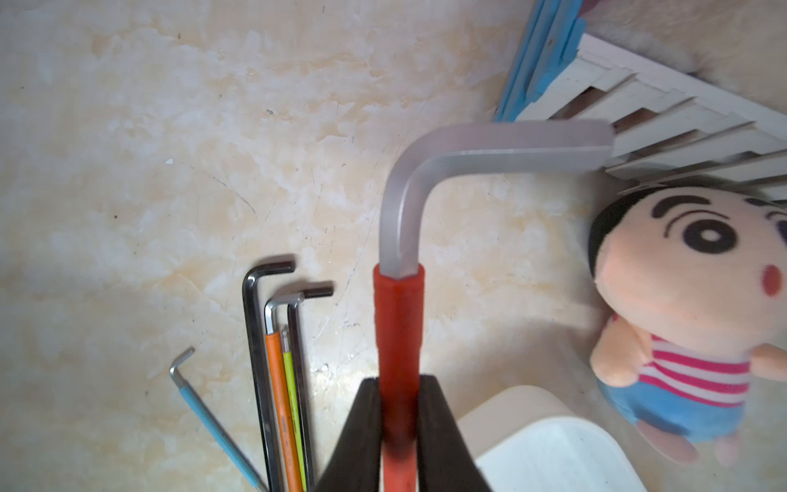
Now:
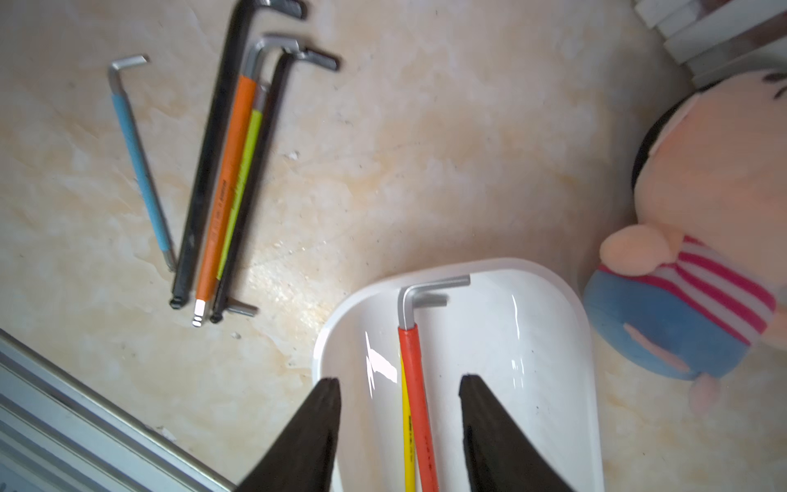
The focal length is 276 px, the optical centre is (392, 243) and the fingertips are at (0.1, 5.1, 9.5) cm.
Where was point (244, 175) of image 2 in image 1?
[295, 403]
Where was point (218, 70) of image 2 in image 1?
[247, 335]
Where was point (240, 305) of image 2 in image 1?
out of view
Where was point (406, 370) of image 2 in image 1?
out of view
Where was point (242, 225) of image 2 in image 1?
[307, 443]
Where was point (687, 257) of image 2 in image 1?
[660, 355]
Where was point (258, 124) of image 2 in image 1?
[290, 361]
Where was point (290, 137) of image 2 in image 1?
[317, 355]
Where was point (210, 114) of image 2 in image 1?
[252, 368]
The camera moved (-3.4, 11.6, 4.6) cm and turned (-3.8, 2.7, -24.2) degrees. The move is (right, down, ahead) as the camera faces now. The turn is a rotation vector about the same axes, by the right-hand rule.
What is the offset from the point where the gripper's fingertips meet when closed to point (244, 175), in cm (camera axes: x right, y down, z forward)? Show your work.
Match in image 1: (295, 403)
Lens distortion: small, but non-square pixels can throw off triangulation
Depth by eye ~ 20.6 cm
Right of the camera ~ -11.1 cm
Down from the camera ~ -4.8 cm
From the fingertips = (right, down, depth) - fingertips = (-11.1, -4.8, 20.6) - (0.1, 5.1, 9.5) = (-11.2, -9.9, 11.1) cm
Between the fingers? no
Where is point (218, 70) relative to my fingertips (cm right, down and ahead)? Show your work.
Match in image 1: (247, 335)
Lens distortion: small, but non-square pixels can throw off triangulation
Depth by eye ~ 19.9 cm
Right of the camera ~ -12.6 cm
Down from the camera ~ -11.7 cm
From the fingertips = (right, down, depth) - fingertips = (-12.6, -11.7, 19.9) - (0.1, 5.1, 9.5) = (-12.7, -16.8, 10.4) cm
Between the fingers? no
